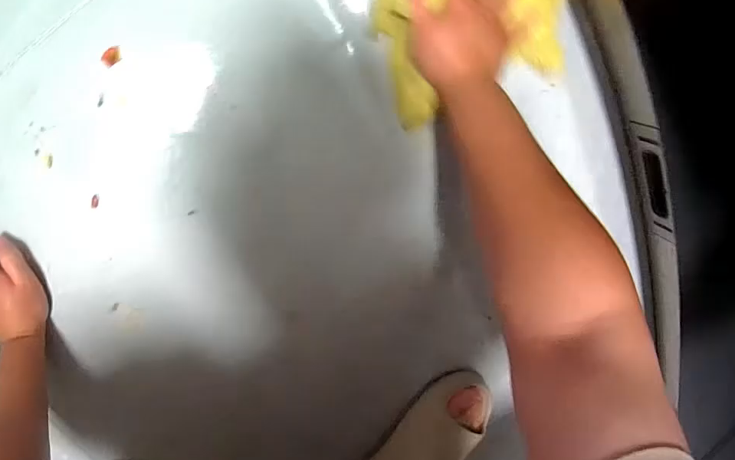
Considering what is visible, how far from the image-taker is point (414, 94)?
1.342 ft

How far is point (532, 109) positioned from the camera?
1.513ft

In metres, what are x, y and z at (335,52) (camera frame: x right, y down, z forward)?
(-0.025, -0.152, 0.382)

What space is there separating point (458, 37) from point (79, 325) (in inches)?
17.26

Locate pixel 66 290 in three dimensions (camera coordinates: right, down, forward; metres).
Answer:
(-0.287, 0.052, 0.382)

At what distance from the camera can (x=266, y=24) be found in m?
0.363

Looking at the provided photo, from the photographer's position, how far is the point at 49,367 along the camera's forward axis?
39.6 cm

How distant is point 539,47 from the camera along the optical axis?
1.407 ft

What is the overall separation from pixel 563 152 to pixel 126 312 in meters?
0.481

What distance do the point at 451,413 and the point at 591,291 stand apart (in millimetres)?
304

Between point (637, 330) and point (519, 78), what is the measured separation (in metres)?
0.291

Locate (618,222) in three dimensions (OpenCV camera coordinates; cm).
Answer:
(30.8, -1.5, 52.2)

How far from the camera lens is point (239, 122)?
1.252ft

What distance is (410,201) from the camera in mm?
446

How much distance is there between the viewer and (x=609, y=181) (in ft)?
1.651

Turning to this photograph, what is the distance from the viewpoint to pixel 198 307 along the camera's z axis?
0.422 m
